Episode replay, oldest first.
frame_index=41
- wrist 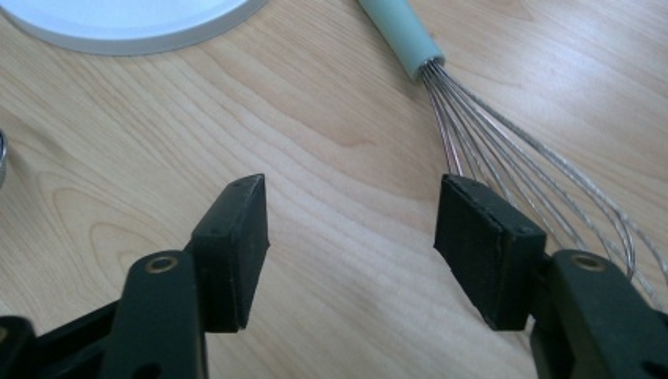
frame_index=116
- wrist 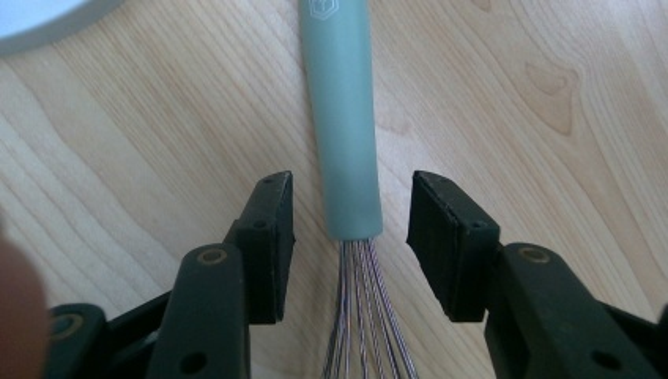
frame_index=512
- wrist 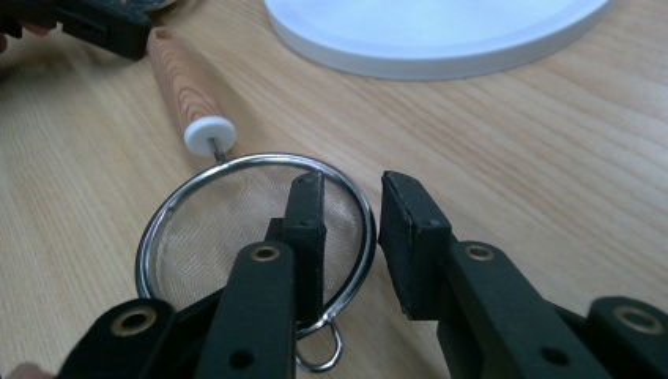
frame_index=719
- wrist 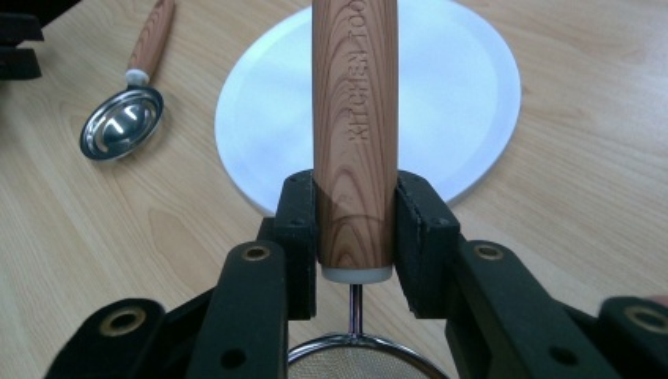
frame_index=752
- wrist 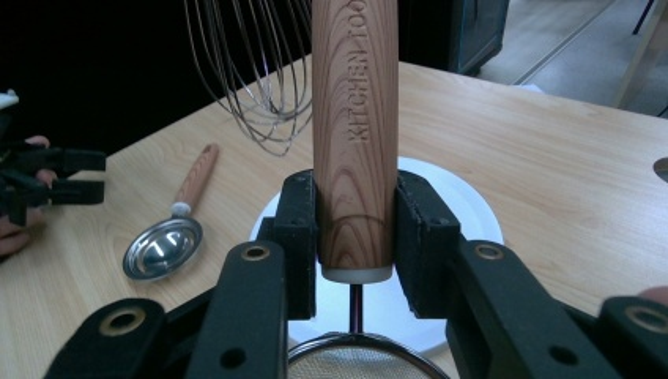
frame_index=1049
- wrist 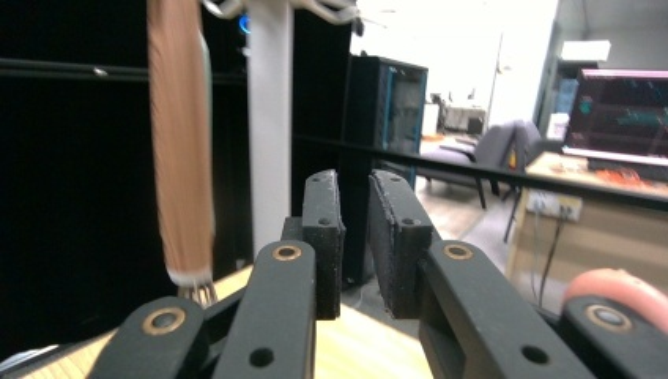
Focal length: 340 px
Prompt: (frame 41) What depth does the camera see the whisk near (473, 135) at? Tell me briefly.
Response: 0.190 metres, roughly.

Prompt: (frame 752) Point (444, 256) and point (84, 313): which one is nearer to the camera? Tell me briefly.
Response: The nearer one is point (444, 256).

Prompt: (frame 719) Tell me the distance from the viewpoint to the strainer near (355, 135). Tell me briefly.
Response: 0.092 metres from the camera.

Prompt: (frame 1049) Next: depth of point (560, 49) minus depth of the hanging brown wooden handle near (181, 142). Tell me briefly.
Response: Just about 3.747 metres.

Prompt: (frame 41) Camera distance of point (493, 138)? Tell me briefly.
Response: Its depth is about 0.186 metres.

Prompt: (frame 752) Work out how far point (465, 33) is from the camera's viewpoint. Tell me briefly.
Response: Its depth is about 1.638 metres.

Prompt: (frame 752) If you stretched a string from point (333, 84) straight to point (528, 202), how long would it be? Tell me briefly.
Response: Close to 0.271 metres.

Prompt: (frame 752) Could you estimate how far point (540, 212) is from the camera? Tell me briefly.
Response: It's 0.289 metres away.

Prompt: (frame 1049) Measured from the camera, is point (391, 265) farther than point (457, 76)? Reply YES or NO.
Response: NO

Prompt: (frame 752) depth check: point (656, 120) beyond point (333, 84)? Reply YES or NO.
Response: YES

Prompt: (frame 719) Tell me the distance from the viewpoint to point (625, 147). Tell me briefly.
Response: About 0.191 metres.

